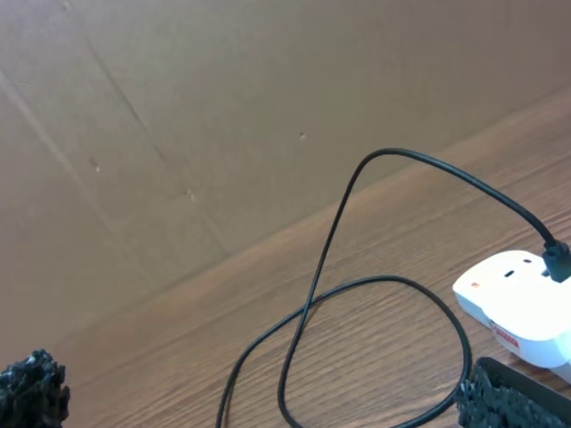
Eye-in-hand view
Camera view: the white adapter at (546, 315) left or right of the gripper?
right
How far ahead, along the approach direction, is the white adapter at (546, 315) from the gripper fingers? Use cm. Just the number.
11.5
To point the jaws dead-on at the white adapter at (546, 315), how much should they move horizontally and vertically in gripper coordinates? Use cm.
15.3 right, 6.9 down
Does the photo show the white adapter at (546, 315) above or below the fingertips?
above
